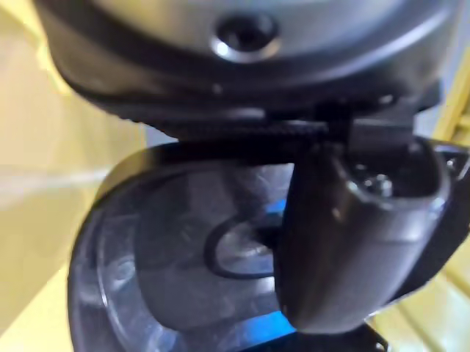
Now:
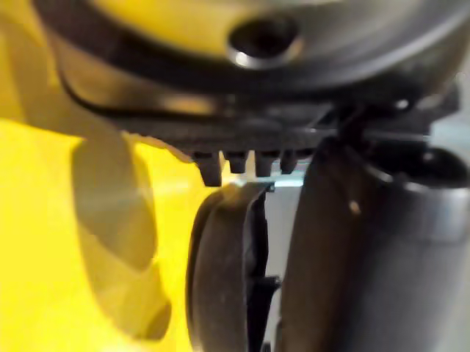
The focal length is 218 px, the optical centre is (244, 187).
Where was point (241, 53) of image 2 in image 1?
moved
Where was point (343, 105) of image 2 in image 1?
on the gripper
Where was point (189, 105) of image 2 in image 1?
moved
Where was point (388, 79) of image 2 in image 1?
on the gripper
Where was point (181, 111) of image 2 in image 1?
moved
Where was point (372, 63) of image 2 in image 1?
moved
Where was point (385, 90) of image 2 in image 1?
on the gripper
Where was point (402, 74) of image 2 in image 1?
on the gripper
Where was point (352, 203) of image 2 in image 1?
on the gripper
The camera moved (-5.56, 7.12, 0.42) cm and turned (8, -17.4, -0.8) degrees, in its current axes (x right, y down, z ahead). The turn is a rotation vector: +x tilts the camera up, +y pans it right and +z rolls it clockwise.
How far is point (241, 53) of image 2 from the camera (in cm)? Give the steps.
Match in image 1: it moved, so can't triangulate
Depth by eye: about 4.2 cm
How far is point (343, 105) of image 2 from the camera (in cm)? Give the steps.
Match in image 1: it moves with the camera, so can't triangulate
Depth by eye: about 4.8 cm
